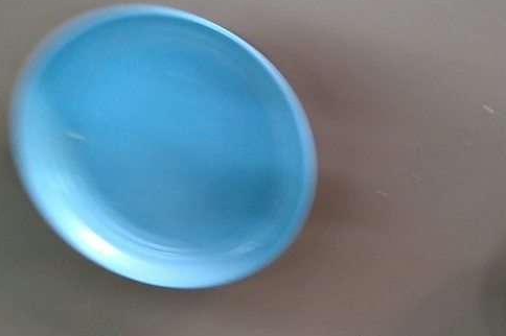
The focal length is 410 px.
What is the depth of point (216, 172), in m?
0.290
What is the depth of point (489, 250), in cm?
32.1
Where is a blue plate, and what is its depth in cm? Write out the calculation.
Position in the image: (165, 146)
Edge pixels: (24, 68), (302, 226)
Size in the image = √((302 - 24)² + (226 - 68)²) = 320 px
True size ≈ 21.8 cm
Depth = focal length · true size / size in the image = 410 · 21.8 / 320 = 27.9 cm
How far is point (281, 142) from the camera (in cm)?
26.9
